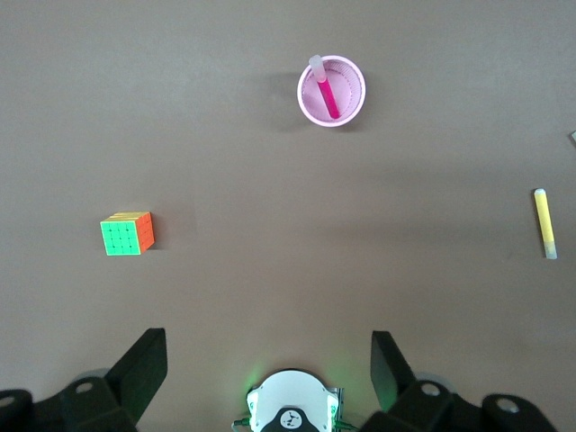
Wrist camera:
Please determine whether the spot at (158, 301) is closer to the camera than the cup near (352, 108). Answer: No
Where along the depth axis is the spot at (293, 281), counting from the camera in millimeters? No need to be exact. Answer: The spot at (293, 281) sits 648 millimeters from the camera.
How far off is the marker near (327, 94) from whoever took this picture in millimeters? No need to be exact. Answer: The marker near (327, 94) is at a depth of 498 millimeters.
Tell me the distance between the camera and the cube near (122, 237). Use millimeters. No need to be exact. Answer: The depth at the cube near (122, 237) is 572 millimeters.
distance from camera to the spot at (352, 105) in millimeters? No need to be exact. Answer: Looking through the camera, the spot at (352, 105) is about 503 millimeters away.
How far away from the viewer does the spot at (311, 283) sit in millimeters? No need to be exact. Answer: In camera coordinates, the spot at (311, 283) has a depth of 649 millimeters.
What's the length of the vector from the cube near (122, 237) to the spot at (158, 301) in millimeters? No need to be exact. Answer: The cube near (122, 237) and the spot at (158, 301) are 166 millimeters apart.
